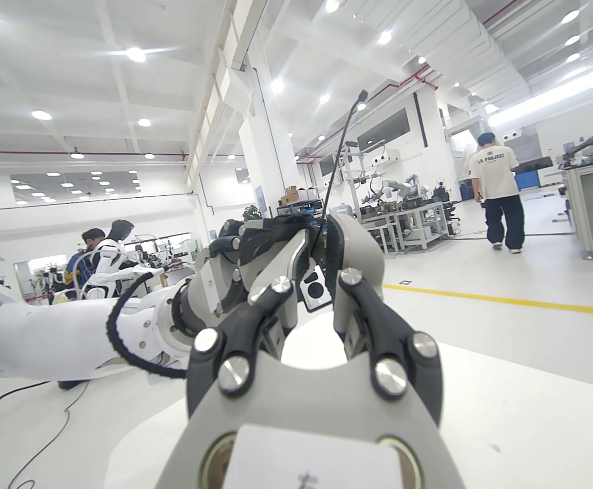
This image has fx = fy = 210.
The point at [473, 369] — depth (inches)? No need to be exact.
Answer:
15 inches.
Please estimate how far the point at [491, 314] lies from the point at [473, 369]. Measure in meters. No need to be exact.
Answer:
1.64 meters.
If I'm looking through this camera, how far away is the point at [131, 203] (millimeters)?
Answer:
5738 millimeters.
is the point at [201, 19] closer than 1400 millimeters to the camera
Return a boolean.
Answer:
False
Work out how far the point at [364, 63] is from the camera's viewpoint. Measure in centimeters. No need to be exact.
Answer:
362 centimeters.
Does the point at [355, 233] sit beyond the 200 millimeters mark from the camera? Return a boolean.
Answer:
False
